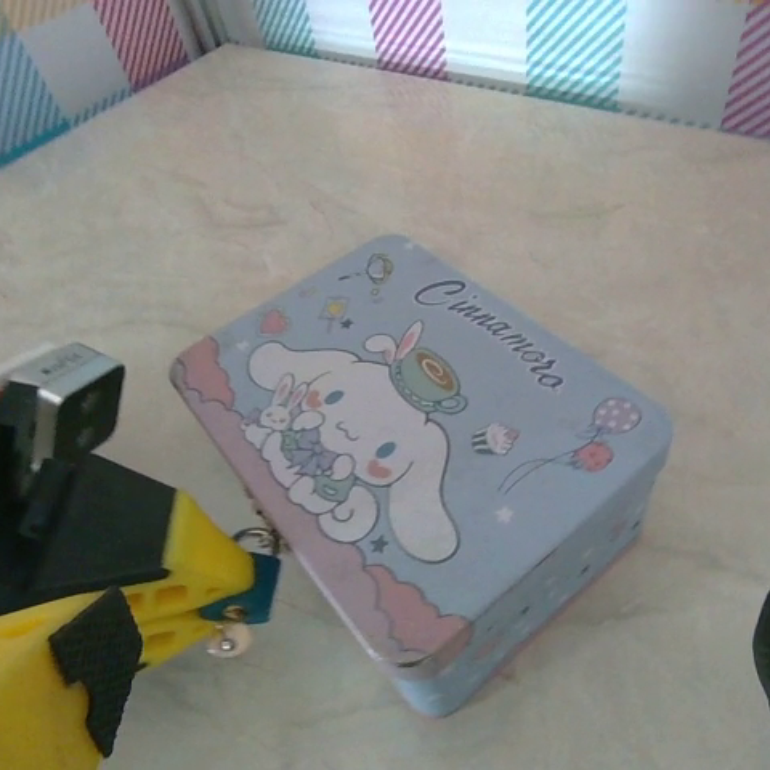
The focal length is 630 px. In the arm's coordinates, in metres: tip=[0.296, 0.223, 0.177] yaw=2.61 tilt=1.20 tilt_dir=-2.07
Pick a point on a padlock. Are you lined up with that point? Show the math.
Padlock: pixel (255, 589)
Going straight down, the gripper lands: below the image
Gap right in the image ≈ -0.079 m
Gap up in the image ≈ 0.063 m
Image right, in the arm's axes = (cos(yaw), sin(yaw)) = (cos(2.61), sin(2.61)) = (-0.862, 0.507)
Image up, in the arm's axes = (-sin(yaw), cos(yaw)) = (-0.507, -0.862)
Move = gap right × image right + gap up × image up = -0.079 × (-0.862, 0.507) + 0.063 × (-0.507, -0.862) = (0.036, -0.094) m
Goal = tip + move = (0.296, 0.223) + (0.036, -0.094) = (0.332, 0.129) m
Length of the move = √(0.036² + (-0.094)²) = 0.101 m
Lined up (within 0.02 m)? 0.101 ≥ 0.02, so no
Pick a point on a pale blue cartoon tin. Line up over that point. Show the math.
Pale blue cartoon tin: pixel (456, 401)
Going straight down, the gripper lands: below the image
Gap right in the image ≈ -0.002 m
Gap up in the image ≈ 0.120 m
Image right, in the arm's axes = (cos(yaw), sin(yaw)) = (cos(2.61), sin(2.61)) = (-0.862, 0.507)
Image up, in the arm's axes = (-sin(yaw), cos(yaw)) = (-0.507, -0.862)
Move = gap right × image right + gap up × image up = -0.002 × (-0.862, 0.507) + 0.120 × (-0.507, -0.862) = (-0.059, -0.104) m
Goal = tip + move = (0.296, 0.223) + (-0.059, -0.104) = (0.237, 0.119) m
Length of the move = √((-0.059)² + (-0.104)²) = 0.120 m
Lined up before moving (within 0.02 m)? 0.120 ≥ 0.02, so no
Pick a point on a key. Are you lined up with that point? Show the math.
Key: pixel (228, 642)
Going straight down, the gripper lands: below the image
Gap right in the image ≈ -0.090 m
Gap up in the image ≈ 0.048 m
Image right, in the arm's axes = (cos(yaw), sin(yaw)) = (cos(2.61), sin(2.61)) = (-0.862, 0.507)
Image up, in the arm's axes = (-sin(yaw), cos(yaw)) = (-0.507, -0.862)
Move = gap right × image right + gap up × image up = -0.090 × (-0.862, 0.507) + 0.048 × (-0.507, -0.862) = (0.053, -0.087) m
Goal = tip + move = (0.296, 0.223) + (0.053, -0.087) = (0.349, 0.136) m
Length of the move = √(0.053² + (-0.087)²) = 0.102 m
Lined up (within 0.02 m)? 0.102 ≥ 0.02, so no
